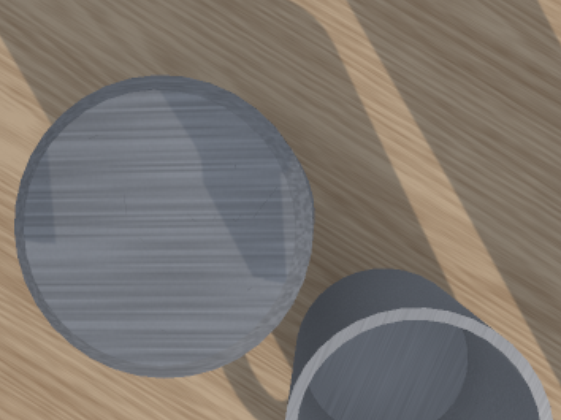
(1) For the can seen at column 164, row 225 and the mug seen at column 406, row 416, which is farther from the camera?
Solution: the mug
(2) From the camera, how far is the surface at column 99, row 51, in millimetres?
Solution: 299mm
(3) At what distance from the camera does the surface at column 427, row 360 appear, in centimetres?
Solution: 29.1cm
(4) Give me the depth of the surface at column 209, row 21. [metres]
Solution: 0.296m
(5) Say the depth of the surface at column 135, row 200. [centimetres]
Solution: 18.8cm
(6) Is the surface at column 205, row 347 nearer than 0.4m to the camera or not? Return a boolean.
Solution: true
